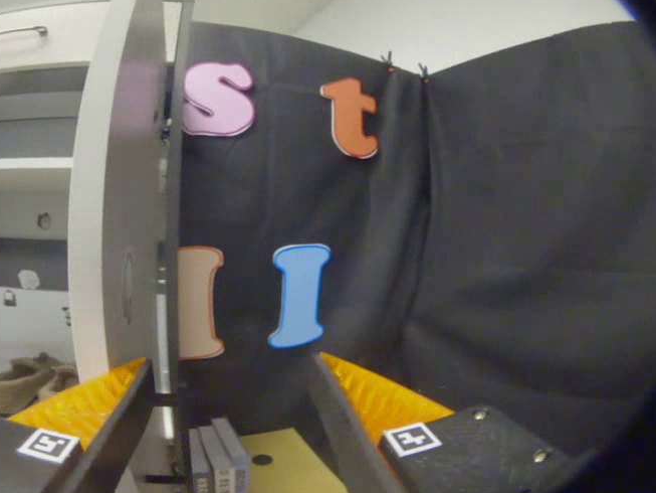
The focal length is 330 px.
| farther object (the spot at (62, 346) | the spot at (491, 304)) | The spot at (491, 304). |
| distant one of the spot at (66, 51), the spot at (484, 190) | The spot at (484, 190). |
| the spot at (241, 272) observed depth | 67.8 centimeters. |
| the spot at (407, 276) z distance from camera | 91.9 centimeters. |
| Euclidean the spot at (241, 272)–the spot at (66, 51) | 57.6 centimeters. |
